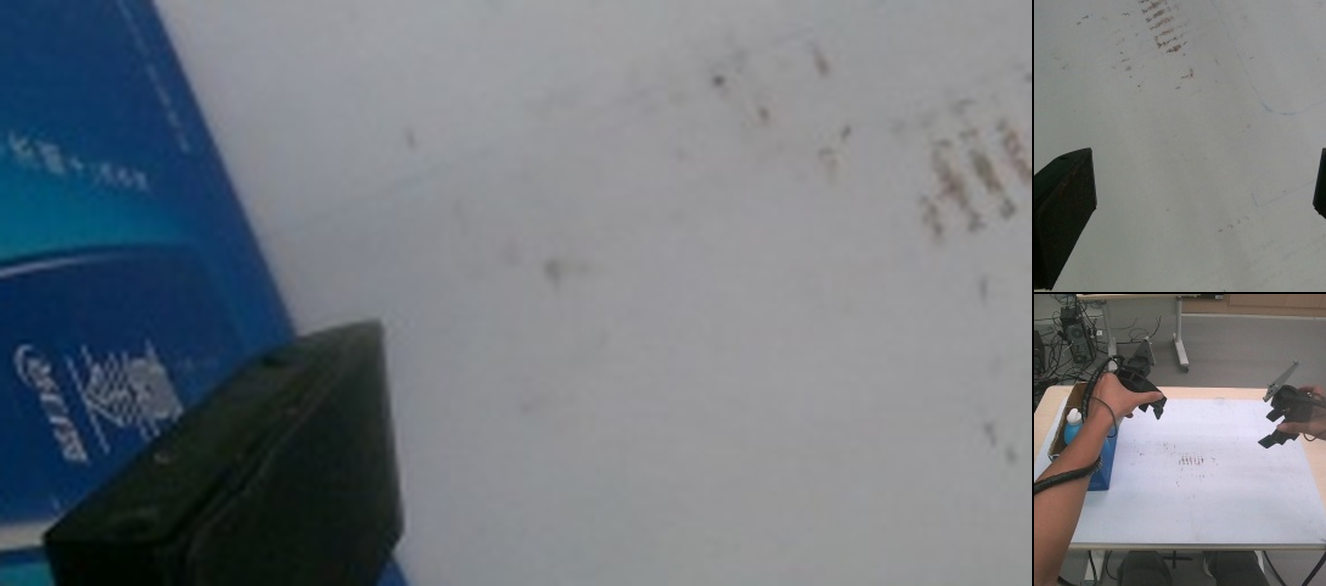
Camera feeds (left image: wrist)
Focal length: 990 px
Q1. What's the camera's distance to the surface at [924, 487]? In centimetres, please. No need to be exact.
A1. About 29 centimetres.

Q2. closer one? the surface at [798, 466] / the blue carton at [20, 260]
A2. The blue carton at [20, 260] sits closer.

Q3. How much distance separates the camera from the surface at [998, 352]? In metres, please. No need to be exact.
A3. I'd estimate 0.29 metres.

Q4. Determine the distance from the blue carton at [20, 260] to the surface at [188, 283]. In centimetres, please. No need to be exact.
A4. They're about 6 centimetres apart.

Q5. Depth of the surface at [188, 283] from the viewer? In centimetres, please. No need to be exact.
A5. It's about 25 centimetres away.

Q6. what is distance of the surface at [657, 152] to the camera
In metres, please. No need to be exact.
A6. Close to 0.30 metres.

